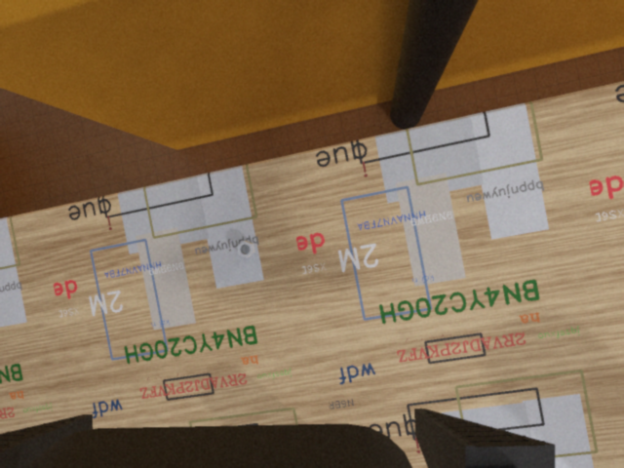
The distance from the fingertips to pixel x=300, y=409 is 23.9 centimetres.
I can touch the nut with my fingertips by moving 3.7 centimetres left, 5.3 centimetres up and 22.2 centimetres forward.
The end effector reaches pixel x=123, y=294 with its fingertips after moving 14.7 centimetres left, 1.0 centimetres up and 24.5 centimetres forward.
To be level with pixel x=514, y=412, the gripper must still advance 19.4 centimetres.
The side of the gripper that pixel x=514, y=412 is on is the right.
